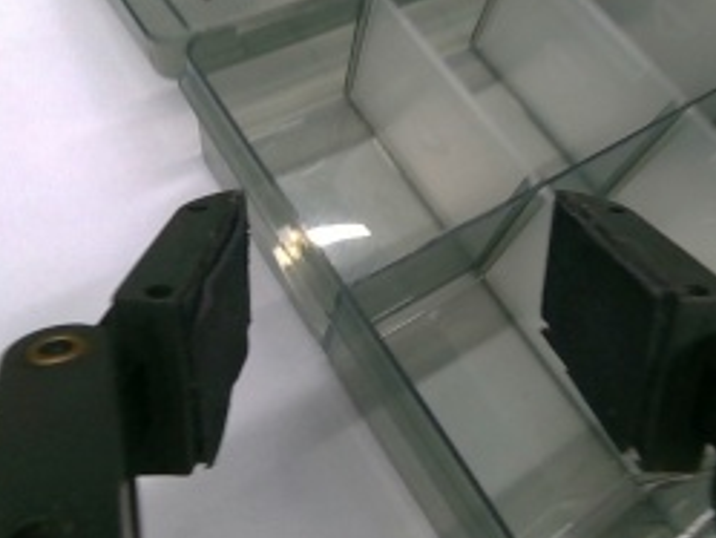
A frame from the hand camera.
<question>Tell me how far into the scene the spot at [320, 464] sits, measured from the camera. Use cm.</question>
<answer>Maybe 13.9 centimeters.</answer>
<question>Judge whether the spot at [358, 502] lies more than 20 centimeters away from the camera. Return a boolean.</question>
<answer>false</answer>
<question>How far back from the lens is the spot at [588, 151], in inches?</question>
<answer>Roughly 7.0 inches.</answer>
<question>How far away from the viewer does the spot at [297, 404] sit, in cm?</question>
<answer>It's 14.3 centimeters away.</answer>
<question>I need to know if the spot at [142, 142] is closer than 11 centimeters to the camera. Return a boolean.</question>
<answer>false</answer>
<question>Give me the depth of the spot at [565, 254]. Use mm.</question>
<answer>The camera is 98 millimeters from the spot at [565, 254].</answer>
